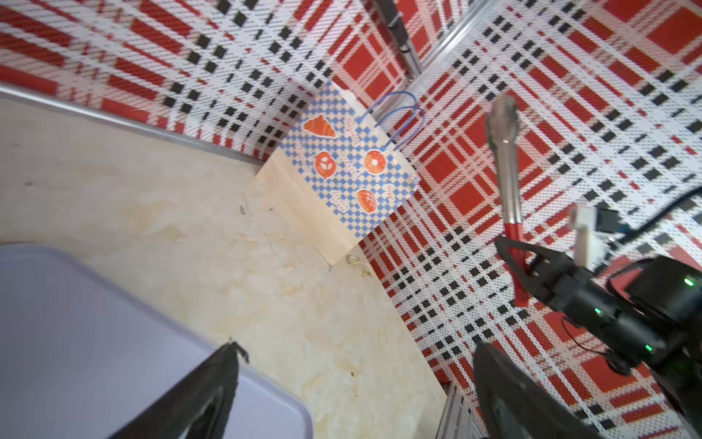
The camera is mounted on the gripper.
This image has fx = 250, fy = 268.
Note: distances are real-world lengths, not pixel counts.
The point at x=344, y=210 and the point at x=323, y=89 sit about 0.24 meters from each other.
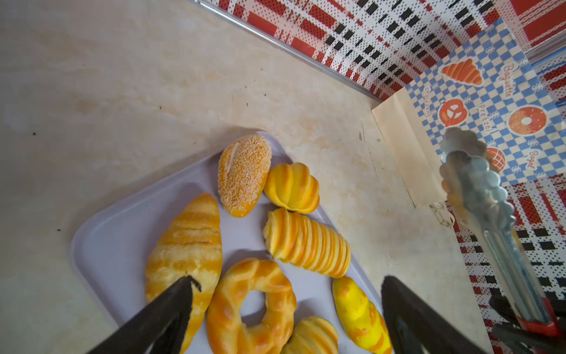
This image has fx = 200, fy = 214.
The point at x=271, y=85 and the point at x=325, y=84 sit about 0.17 meters from each other.
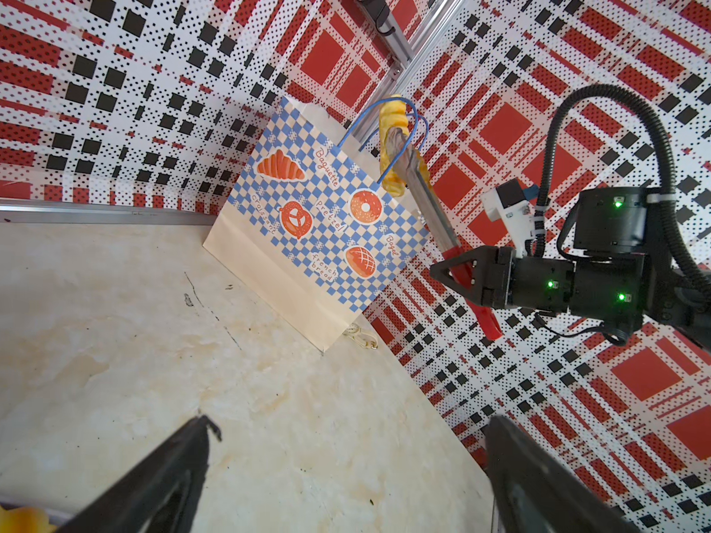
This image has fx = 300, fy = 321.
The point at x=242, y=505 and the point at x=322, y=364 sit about 0.23 meters from each other.
